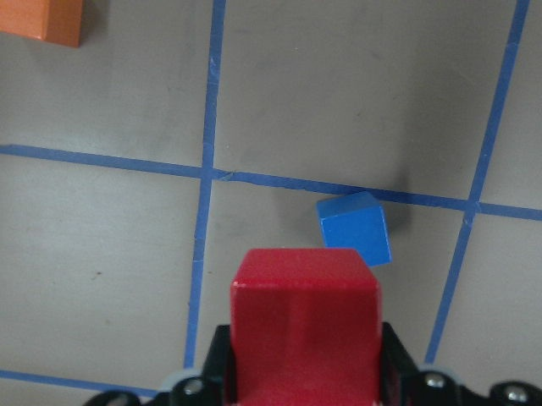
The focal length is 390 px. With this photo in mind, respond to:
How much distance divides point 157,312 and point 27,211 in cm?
15.2

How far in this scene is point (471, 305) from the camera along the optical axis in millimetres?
373

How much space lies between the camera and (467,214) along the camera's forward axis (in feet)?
1.149

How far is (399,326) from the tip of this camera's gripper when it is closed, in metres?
0.254

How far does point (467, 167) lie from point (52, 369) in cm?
44.9

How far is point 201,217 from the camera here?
1.168 ft

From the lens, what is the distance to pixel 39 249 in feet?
1.205

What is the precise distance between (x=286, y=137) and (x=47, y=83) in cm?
20.7

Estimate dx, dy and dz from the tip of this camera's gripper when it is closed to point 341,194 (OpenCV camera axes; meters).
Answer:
(0.047, -0.066, 0.187)

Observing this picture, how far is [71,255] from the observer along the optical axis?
1.209 ft

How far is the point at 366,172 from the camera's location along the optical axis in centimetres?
34.2

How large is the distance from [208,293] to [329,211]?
147 mm

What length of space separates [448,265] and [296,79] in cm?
21.9

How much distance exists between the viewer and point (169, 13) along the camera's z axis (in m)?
0.313

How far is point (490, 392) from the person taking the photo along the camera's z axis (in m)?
0.105

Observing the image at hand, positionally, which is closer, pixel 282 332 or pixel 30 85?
pixel 282 332

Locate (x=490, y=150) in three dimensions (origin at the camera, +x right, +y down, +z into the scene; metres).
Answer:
(0.184, -0.042, 0.335)

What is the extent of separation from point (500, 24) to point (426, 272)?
0.717ft

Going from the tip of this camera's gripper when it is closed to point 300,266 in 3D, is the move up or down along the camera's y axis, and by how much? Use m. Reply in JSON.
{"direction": "up", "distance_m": 0.036}

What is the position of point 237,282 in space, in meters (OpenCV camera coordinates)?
(-0.013, 0.028, 0.131)

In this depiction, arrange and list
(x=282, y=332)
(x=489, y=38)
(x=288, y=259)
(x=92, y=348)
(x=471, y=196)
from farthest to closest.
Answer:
(x=92, y=348)
(x=471, y=196)
(x=489, y=38)
(x=288, y=259)
(x=282, y=332)

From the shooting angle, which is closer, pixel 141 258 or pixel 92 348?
pixel 141 258

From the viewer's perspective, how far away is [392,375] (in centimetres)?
12.4

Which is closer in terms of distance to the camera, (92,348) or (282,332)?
(282,332)

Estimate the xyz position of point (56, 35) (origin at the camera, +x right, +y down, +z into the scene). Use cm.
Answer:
(-16.1, -12.2, 28.6)

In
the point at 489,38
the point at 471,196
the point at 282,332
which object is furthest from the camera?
the point at 471,196

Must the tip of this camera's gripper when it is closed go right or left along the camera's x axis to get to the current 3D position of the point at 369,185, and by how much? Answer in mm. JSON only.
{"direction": "right", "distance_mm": 72}
